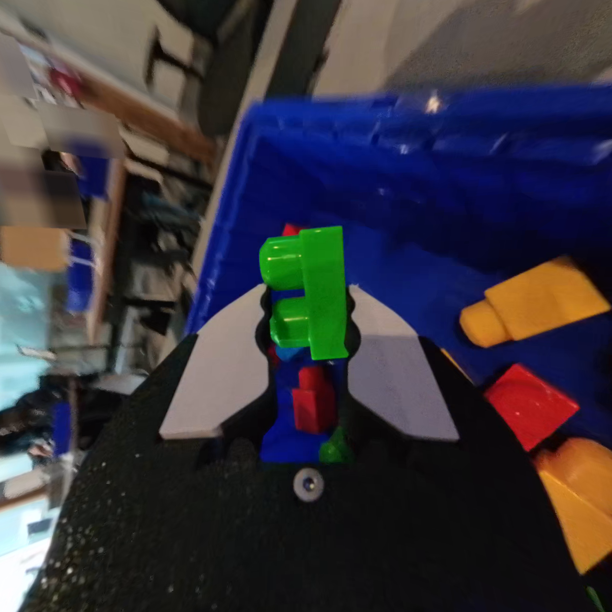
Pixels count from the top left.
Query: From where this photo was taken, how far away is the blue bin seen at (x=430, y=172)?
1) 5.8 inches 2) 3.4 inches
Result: 1) 5.8 inches
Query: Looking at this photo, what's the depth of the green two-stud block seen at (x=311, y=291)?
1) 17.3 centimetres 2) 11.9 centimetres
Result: 2) 11.9 centimetres
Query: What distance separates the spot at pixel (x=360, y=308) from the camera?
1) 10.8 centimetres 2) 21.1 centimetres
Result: 1) 10.8 centimetres
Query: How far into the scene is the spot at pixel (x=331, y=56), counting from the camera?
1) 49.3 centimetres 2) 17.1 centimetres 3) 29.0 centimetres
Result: 3) 29.0 centimetres
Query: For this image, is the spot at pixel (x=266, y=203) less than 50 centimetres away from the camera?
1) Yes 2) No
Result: 1) Yes
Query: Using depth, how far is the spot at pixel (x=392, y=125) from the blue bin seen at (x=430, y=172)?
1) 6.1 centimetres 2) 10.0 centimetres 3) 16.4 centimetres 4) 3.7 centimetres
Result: 4) 3.7 centimetres
